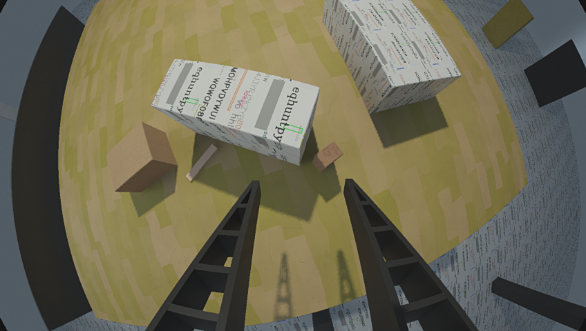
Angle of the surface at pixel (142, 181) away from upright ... 0°
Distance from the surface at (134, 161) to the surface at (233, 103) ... 6.8 inches
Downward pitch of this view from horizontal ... 83°
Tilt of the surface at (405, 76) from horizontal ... 0°
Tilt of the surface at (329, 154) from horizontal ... 0°
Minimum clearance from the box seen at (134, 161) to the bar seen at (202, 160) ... 1.0 inches
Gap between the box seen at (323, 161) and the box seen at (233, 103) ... 0.6 inches
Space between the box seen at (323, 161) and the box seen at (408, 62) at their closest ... 3.4 inches
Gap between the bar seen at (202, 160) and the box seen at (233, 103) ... 0.3 inches
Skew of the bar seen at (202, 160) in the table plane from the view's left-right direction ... 49°
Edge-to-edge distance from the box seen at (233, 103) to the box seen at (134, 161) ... 1.9 inches
